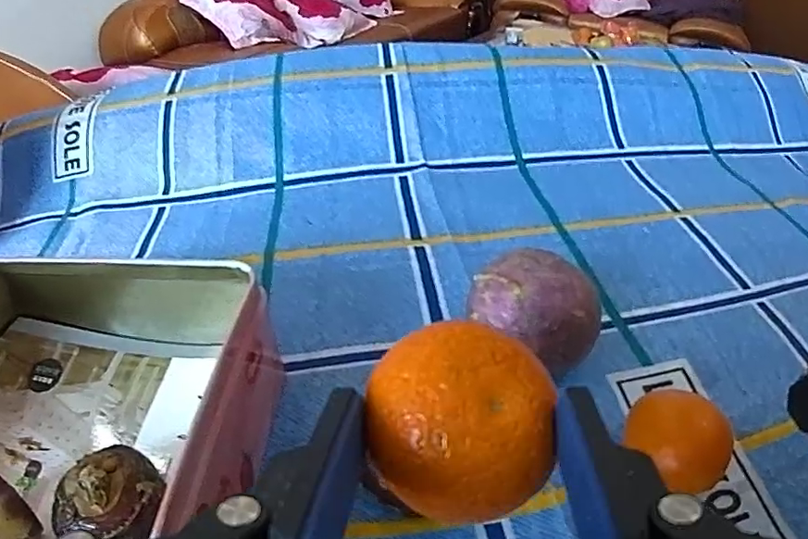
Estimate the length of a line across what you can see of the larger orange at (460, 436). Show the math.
True size ~ 4.4 cm
Opposite edges: (460, 320), (460, 522)
Size in pixels = 522 - 320 = 202 px
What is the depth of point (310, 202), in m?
0.33
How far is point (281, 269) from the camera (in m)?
0.27
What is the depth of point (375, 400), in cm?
11.6
